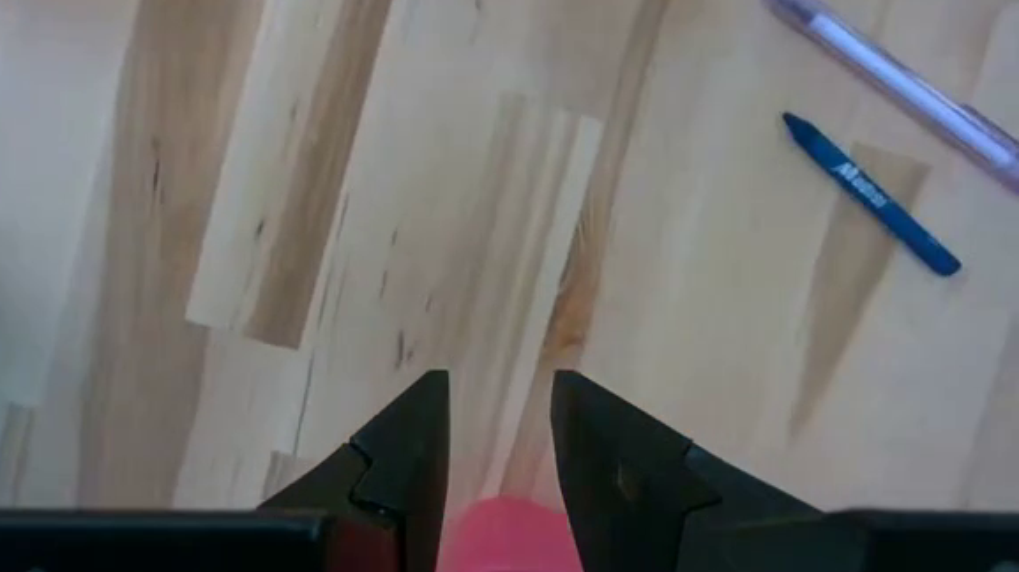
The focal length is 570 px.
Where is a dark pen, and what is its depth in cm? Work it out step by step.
Pixel: (836, 163)
Edges: (783, 114), (952, 273)
Span in the image = √((952 - 783)² + (273 - 114)²) = 232 px
True span ≈ 9.0 cm
Depth = focal length · true span / span in the image = 570 · 9.0 / 232 = 22.1 cm
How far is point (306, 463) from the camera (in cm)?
21.6
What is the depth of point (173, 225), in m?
0.209
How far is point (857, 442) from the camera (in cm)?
22.4
